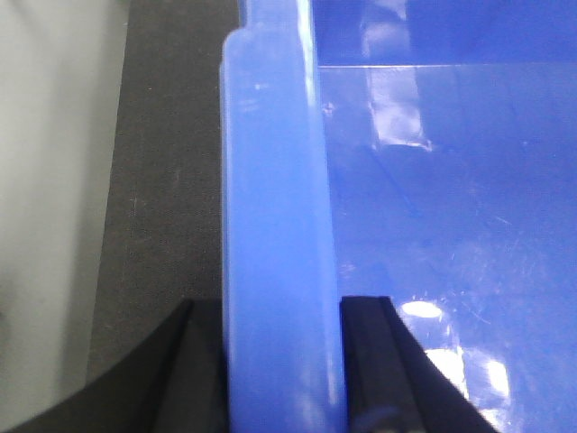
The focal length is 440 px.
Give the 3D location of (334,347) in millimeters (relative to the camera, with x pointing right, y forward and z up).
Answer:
(10, 78, -26)

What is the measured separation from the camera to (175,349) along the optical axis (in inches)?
3.29

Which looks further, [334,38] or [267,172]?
[334,38]

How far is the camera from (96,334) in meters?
0.415

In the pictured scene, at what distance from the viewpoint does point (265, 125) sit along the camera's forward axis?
8.7cm

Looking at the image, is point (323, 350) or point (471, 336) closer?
point (323, 350)

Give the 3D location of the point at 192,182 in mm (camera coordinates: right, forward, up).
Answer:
(-89, 462, 16)

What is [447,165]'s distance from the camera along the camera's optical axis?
11.15 inches

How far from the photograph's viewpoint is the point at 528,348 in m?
0.257

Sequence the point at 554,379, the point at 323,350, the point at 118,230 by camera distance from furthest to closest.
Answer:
the point at 118,230 → the point at 554,379 → the point at 323,350

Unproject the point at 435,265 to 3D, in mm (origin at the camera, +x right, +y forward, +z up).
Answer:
(93, 266, -40)

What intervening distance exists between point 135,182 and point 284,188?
0.410 metres

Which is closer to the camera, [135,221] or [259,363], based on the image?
[259,363]

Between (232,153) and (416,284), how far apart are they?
0.208 meters

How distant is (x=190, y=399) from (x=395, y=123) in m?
0.248

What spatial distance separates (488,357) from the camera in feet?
0.837

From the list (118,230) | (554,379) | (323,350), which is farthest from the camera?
(118,230)

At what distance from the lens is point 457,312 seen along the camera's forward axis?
0.261 m

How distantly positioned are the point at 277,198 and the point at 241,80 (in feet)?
0.082

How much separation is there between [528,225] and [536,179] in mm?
31

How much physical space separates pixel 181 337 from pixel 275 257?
0.026 meters

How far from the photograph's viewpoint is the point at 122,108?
1.658 ft

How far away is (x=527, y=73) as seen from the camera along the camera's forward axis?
300 mm
